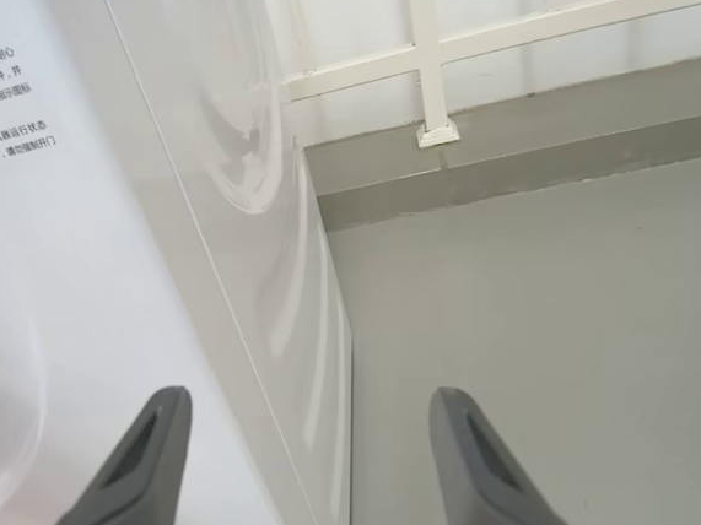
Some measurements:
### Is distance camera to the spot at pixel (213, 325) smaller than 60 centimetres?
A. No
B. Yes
B. Yes

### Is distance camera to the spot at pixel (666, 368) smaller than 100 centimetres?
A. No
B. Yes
B. Yes

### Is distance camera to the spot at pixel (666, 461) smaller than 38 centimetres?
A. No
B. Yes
A. No

